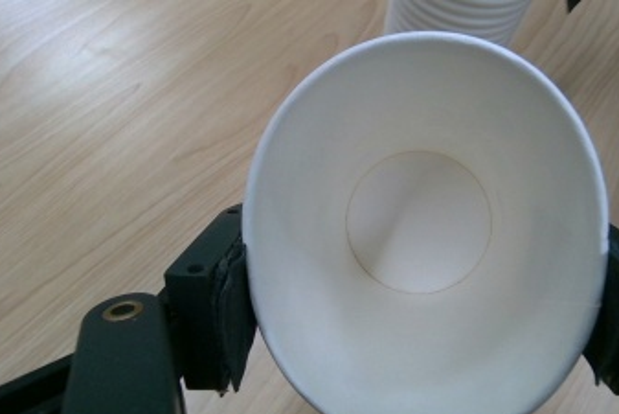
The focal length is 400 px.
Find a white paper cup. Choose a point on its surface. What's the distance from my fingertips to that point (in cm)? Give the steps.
Where the fingertips would meet: pixel (395, 247), depth: about 11.4 cm
White paper cup: pixel (425, 214), depth: about 11.1 cm
Ahead = object depth - fingertip depth = 11.1 - 11.4 = -0.3 cm
Right of the fingertips: about 0.8 cm
Down from the fingertips: about -0.9 cm
Distance = sqrt(ahead^2 + right^2 + down^2) = sqrt((-0.3)^2 + 0.8^2 + (-0.9)^2) = 1.2 cm
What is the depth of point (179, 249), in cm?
19.9
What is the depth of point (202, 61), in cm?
25.5
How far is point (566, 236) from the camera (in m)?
0.085
